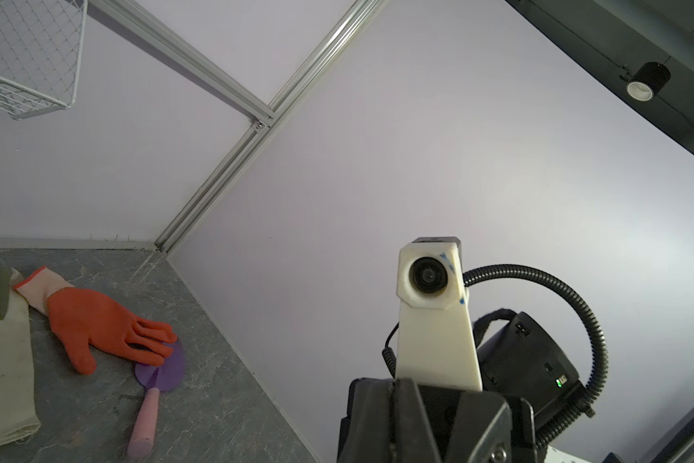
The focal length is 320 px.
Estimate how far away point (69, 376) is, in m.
0.422
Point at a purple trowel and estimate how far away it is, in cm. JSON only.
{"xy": [159, 378], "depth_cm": 50.1}
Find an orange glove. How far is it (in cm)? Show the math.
Position in the image: (87, 319)
Edge pixels: (72, 363), (104, 294)
Apparent span = √((104 - 72)² + (363 - 294)²) = 76 px
Real span ≈ 10.8 cm
Distance from the camera = focal length · real span / apparent span = 320 · 10.8 / 76 = 45.5 cm
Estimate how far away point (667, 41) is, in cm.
177.5
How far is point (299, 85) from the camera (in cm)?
75.9
